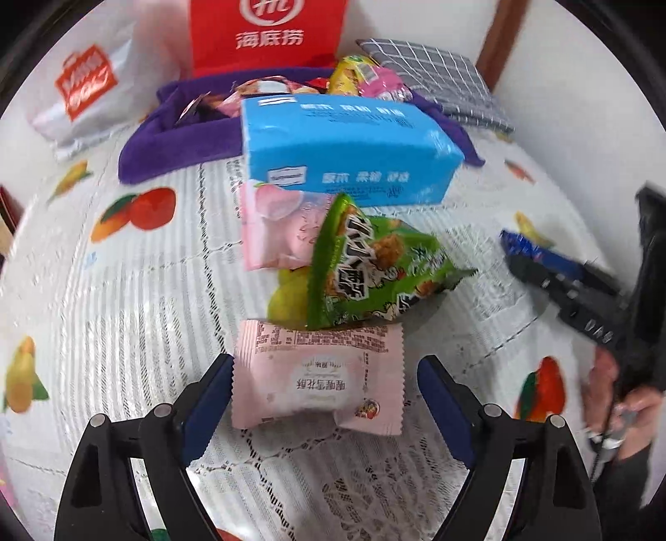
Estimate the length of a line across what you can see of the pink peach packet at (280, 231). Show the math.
Physical span: about 4.2 cm
Edges: (274, 268), (287, 190)
Apparent span = sqrt((287 - 274)^2 + (268 - 190)^2) = 79 px
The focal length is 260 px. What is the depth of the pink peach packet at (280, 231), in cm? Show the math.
Distance = focal length * physical span / apparent span = 260 * 4.2 / 79 = 13.8 cm
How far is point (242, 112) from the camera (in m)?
0.137
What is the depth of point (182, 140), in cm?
16.3
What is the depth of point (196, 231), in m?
0.153
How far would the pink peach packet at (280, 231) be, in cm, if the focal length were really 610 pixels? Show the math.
Distance = focal length * physical span / apparent span = 610 * 4.2 / 79 = 32.4 cm
